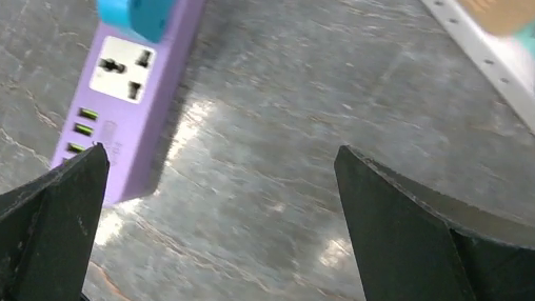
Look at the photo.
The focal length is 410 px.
[request] Gripper fingertips to the purple power strip @ (129, 127), straight line: at most 70 mm?
[reply] no
[request] Which horizontal direction does the purple power strip @ (129, 127) take toward the white power strip @ (510, 67) in this image, right or left?
[reply] right
[request] In the image, is the white power strip @ (510, 67) down or up with respect to the purple power strip @ (129, 127)?
[reply] up
